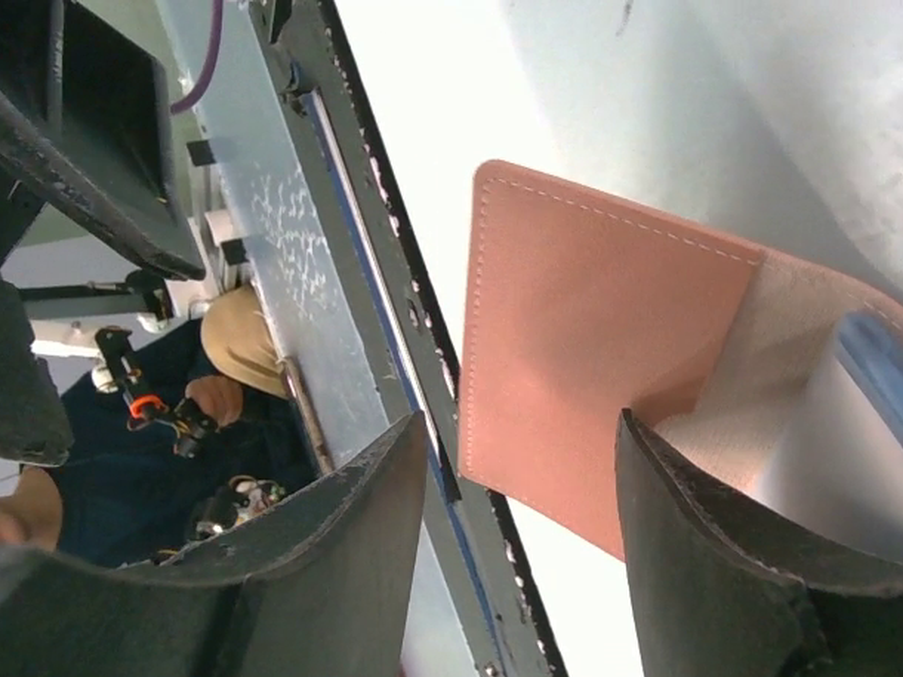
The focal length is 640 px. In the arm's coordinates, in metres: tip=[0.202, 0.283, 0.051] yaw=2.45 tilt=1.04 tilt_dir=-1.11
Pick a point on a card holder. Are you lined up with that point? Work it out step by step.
Card holder: pixel (644, 314)
Going straight down, the gripper lands at: (570, 408)
Offset right in the picture ≈ 0.015 m
Offset up in the picture ≈ 0.031 m
Picture right, in the arm's axes = (cos(yaw), sin(yaw)) = (cos(2.45), sin(2.45)) = (-0.770, 0.638)
Picture up, in the arm's axes = (-sin(yaw), cos(yaw)) = (-0.638, -0.770)
Move = offset right × picture right + offset up × picture up = 0.015 × (-0.770, 0.638) + 0.031 × (-0.638, -0.770) = (-0.031, -0.014) m
Target = tip + move = (0.202, 0.283) + (-0.031, -0.014) = (0.171, 0.269) m
Length of the move = √((-0.031)² + (-0.014)²) = 0.034 m
Lined up (within 0.02 m)? 0.034 ≥ 0.02, so no
